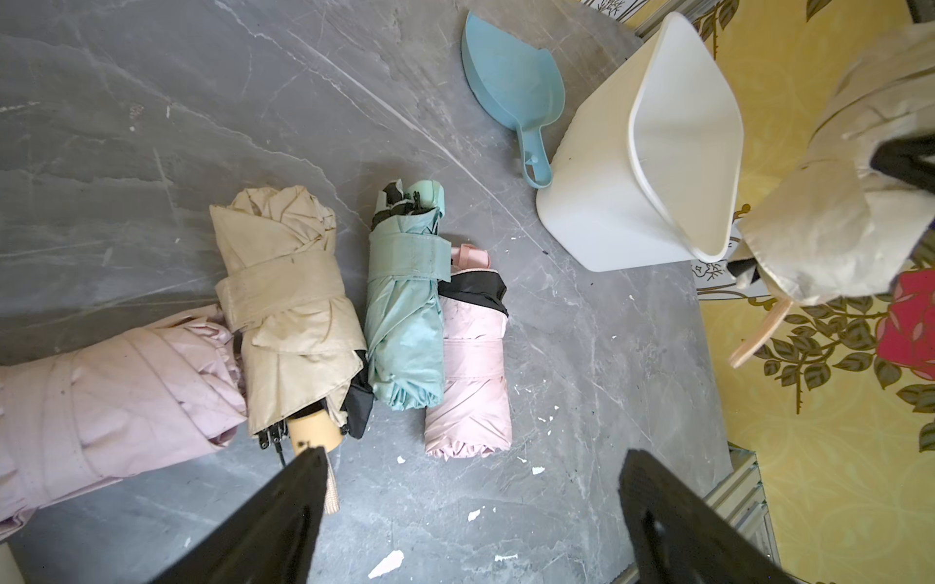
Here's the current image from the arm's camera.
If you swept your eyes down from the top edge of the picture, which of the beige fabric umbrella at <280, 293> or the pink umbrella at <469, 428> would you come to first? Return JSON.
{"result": "the beige fabric umbrella"}
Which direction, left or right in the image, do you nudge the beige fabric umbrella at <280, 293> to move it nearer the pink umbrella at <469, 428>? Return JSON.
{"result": "right"}
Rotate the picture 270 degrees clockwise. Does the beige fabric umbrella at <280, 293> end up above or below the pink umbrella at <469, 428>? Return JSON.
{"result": "below"}
